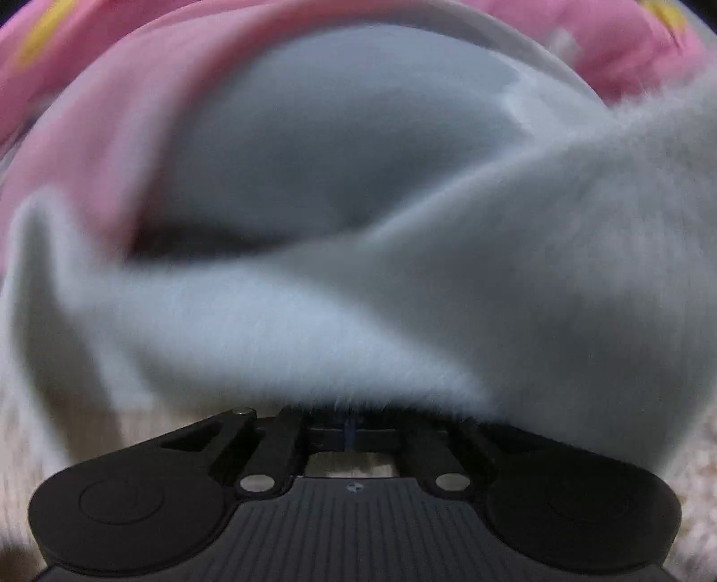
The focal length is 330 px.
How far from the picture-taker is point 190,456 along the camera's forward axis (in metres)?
0.06

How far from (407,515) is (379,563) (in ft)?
0.04

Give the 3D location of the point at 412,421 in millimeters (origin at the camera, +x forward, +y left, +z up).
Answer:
(87, -15, -32)

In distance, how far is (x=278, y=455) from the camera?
67 mm

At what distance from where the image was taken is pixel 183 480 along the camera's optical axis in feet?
0.17

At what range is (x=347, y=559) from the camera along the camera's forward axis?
0.134ft

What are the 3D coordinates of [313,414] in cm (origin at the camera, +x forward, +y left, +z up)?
(9.3, 1.2, -3.2)

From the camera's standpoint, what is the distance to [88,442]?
4.20 inches

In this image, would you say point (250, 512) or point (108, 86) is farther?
point (108, 86)

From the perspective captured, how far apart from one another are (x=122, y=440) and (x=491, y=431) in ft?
0.46

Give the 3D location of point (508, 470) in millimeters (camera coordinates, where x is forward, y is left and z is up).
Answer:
(59, -32, -35)

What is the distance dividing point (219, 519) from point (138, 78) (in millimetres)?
121

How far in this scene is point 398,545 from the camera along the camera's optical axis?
0.04 meters

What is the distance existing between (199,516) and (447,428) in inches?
2.50

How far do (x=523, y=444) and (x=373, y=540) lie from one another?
0.05 meters

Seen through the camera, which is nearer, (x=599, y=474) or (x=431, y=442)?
(x=599, y=474)

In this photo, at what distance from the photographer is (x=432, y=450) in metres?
0.07

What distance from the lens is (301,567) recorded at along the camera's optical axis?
0.127 feet

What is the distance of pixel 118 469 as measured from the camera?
0.05m

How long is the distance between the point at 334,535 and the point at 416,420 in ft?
0.15

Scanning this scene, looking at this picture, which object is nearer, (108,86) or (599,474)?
(599,474)
